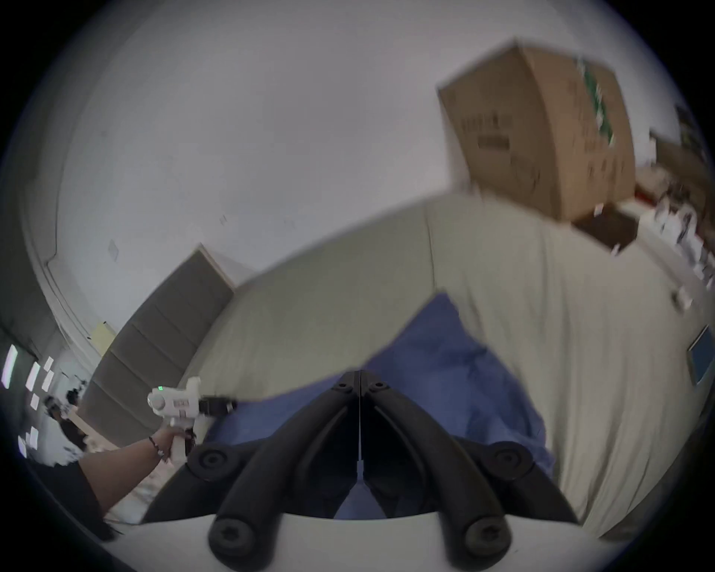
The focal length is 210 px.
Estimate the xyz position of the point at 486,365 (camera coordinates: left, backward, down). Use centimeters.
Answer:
(-18.7, -25.6, 11.5)

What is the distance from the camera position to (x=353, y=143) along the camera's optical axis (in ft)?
2.629

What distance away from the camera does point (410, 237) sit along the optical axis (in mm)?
666

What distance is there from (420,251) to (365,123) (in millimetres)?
656

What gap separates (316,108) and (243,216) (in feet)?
2.137

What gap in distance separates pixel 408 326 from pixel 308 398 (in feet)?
0.763

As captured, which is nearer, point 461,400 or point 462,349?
point 461,400

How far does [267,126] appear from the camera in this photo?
2.396ft

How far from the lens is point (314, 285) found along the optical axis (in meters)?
0.699

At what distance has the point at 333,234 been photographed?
1042 millimetres

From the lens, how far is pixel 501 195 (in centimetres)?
63.0

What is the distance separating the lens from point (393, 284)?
0.513 metres

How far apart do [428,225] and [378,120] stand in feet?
1.792

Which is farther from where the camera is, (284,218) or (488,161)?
(284,218)

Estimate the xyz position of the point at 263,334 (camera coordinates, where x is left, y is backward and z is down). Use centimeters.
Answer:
(29.0, -60.4, 15.1)

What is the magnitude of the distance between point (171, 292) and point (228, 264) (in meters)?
0.412

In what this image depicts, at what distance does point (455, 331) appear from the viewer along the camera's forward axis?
32.1 cm

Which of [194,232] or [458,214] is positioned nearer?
[458,214]

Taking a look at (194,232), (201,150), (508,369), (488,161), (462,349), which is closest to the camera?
(508,369)

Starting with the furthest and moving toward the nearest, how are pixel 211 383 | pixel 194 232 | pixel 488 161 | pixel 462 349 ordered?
pixel 194 232, pixel 488 161, pixel 211 383, pixel 462 349

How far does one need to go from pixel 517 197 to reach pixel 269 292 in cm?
101.8

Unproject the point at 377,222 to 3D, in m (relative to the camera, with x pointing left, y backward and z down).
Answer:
(-0.088, -0.904, -0.280)

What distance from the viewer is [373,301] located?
1.627ft
